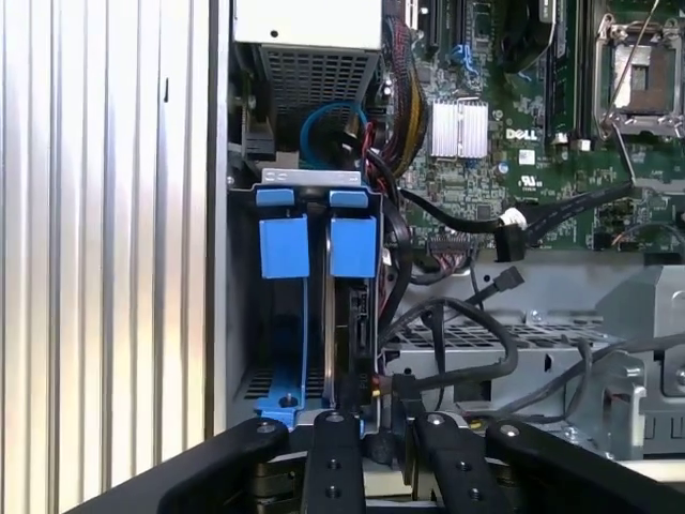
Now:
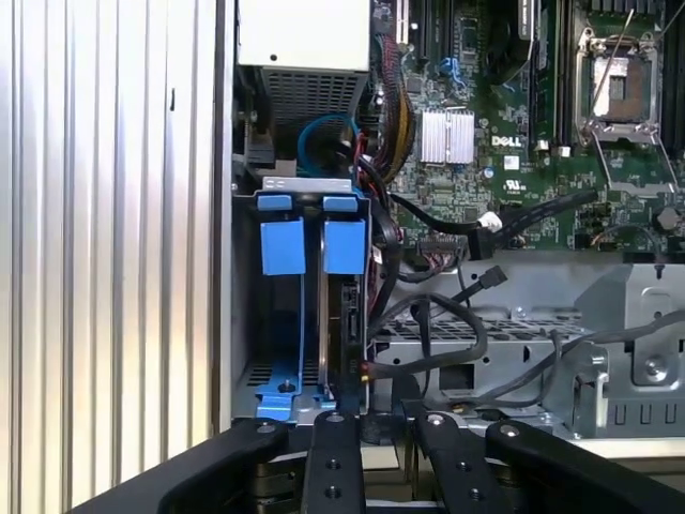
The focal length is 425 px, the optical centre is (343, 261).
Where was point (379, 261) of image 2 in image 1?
[388, 263]
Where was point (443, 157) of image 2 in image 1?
[455, 152]
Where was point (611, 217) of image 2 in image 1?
[633, 216]
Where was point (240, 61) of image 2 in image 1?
[236, 38]
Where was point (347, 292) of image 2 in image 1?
[356, 297]
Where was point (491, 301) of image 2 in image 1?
[505, 304]
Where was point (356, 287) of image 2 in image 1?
[366, 291]
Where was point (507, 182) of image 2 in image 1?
[523, 178]
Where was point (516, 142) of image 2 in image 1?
[532, 136]
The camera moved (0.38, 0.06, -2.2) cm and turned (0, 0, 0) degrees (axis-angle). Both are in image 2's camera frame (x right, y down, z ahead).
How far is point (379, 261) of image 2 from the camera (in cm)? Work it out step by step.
Same point in image 1: (388, 263)
Lens distortion: small
Corrected for the turn = (388, 263) rotated by (0, 0, 0) degrees = (388, 263)
Shift in x = 388 - 379 = 9 px, too small to triangulate
Depth ~ 26.1 cm
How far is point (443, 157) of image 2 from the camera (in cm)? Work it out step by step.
Same point in image 1: (455, 152)
Lens distortion: small
Corrected for the turn = (455, 152) rotated by (0, 0, 0) degrees = (455, 152)
Shift in x = 455 - 443 = 12 px
Pixels from centre = 455 - 343 = 112 px
Depth = (focal length * move right - pixels from centre * move ahead) / shift = (425 * 0.38 - 112 * (-2.2)) / 12 = (161.5 - (-246.4)) / 12 = 407.9 / 12 = 34.0 cm
